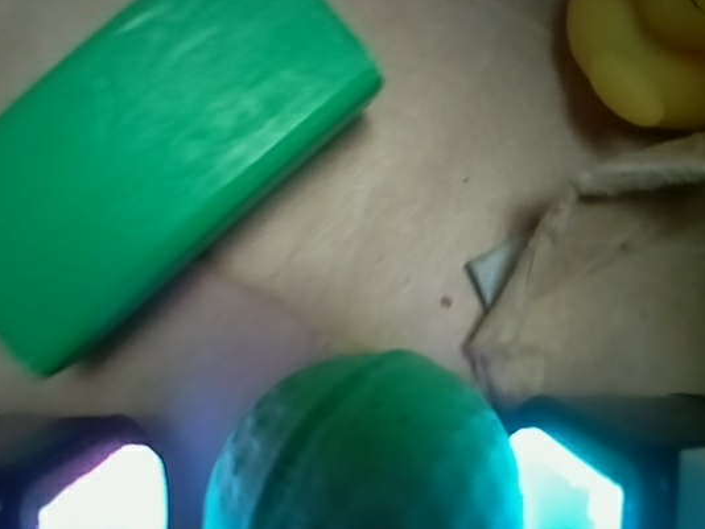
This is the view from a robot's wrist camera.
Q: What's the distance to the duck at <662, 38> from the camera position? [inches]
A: 2.5
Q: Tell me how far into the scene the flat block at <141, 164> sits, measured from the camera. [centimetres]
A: 5.2
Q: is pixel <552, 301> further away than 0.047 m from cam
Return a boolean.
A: true
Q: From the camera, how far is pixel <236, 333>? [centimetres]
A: 6.7
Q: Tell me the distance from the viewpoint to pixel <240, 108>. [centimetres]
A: 5.5
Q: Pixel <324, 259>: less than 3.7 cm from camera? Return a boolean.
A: false
